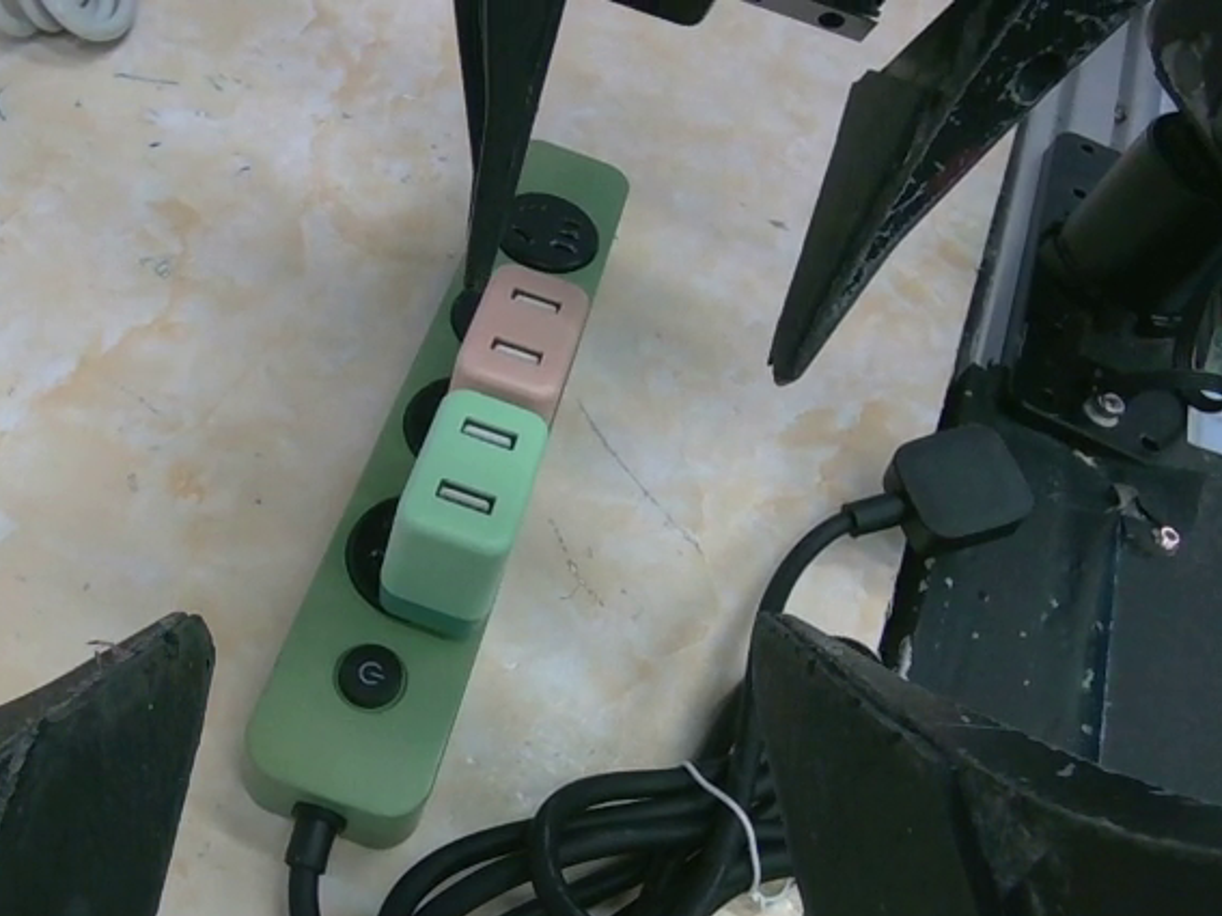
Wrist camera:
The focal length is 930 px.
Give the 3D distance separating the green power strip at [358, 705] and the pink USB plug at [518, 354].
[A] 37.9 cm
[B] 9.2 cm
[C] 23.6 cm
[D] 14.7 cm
[B]
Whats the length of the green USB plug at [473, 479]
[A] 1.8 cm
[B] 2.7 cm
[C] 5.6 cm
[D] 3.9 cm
[C]
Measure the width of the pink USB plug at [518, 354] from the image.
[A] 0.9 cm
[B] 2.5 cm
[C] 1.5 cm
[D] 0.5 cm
[B]
